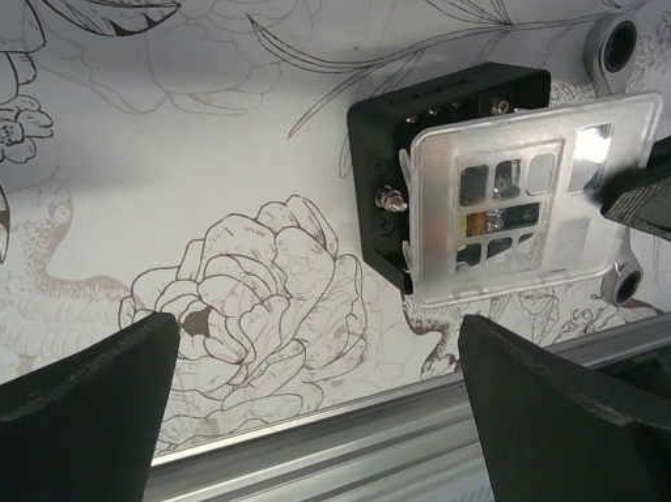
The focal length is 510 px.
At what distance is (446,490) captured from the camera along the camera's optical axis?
401 mm

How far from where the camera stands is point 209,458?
0.27 m

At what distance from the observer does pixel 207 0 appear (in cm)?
17.5

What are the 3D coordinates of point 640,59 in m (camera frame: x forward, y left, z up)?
(0.310, -0.182, 0.114)

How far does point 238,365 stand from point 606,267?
175mm

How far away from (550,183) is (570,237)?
0.03m

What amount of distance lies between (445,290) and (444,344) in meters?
0.12

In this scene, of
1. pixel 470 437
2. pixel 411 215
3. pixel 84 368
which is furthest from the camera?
pixel 470 437

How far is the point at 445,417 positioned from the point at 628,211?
21.6 cm

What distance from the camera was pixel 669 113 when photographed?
35.0 centimetres

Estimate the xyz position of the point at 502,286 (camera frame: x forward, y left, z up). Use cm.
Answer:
(22.1, -7.2, -1.6)

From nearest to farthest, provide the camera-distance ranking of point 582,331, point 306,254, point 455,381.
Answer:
1. point 306,254
2. point 455,381
3. point 582,331

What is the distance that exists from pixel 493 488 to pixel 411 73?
0.571 ft

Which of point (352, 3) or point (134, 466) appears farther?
point (352, 3)

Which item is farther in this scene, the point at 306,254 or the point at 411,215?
the point at 306,254

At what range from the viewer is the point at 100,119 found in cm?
17.2

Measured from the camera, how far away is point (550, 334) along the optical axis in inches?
15.44

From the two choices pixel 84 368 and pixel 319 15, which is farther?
pixel 319 15

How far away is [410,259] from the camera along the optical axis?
0.21m

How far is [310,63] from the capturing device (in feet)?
0.67

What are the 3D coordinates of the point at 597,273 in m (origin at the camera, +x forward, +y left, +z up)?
(0.229, -0.116, -0.010)

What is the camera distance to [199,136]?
192 mm

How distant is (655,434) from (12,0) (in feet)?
0.61
